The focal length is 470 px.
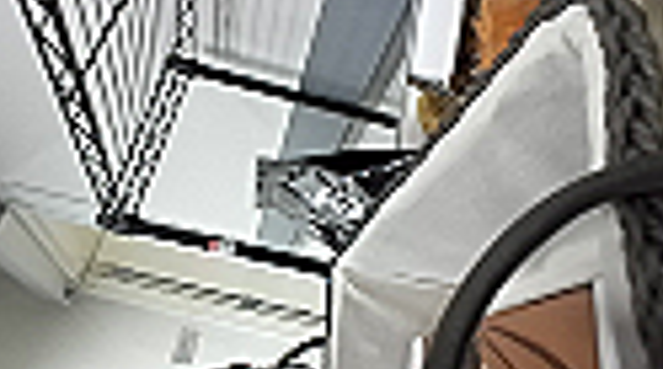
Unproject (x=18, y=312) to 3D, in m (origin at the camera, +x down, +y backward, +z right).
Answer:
(0.723, -2.663, -1.759)

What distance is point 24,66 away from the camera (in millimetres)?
1026

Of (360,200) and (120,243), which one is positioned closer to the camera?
(360,200)

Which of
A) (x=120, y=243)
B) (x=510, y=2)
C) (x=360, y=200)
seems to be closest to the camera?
(x=510, y=2)

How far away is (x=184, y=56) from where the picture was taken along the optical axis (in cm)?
89.9

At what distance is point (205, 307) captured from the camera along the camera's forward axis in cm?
277.0

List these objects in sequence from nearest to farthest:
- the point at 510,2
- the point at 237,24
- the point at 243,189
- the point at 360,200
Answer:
the point at 510,2
the point at 360,200
the point at 237,24
the point at 243,189

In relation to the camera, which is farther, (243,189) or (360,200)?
(243,189)

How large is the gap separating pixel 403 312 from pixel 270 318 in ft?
8.35

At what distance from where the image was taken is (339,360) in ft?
1.28

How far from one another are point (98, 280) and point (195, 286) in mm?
527

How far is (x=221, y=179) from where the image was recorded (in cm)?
129.5

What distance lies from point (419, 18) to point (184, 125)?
2.670 ft

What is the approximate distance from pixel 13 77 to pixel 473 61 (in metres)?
1.07

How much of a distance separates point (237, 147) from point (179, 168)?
0.24m

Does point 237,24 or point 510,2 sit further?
point 237,24

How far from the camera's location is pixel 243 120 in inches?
41.45

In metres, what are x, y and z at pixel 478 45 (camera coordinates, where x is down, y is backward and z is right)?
(-0.121, -0.402, 0.128)

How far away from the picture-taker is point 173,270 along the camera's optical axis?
9.047ft

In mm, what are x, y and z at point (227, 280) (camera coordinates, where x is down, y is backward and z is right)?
(570, -2777, -614)

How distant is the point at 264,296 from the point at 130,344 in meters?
0.79

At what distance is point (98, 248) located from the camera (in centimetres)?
269.0

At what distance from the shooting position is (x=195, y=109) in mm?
1050
